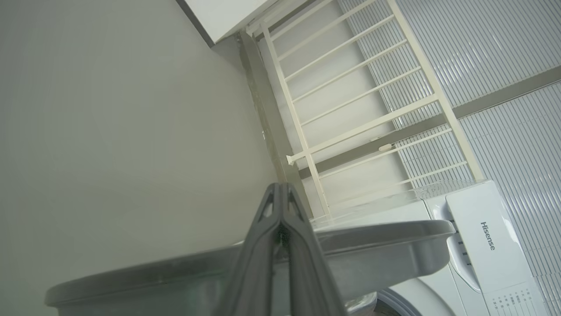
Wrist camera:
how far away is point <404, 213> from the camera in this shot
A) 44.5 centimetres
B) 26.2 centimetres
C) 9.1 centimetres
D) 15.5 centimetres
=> A
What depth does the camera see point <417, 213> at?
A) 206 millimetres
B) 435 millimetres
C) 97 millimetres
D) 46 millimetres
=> B
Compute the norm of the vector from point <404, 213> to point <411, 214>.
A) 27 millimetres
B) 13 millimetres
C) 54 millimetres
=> B
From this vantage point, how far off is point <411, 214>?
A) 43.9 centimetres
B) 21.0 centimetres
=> A
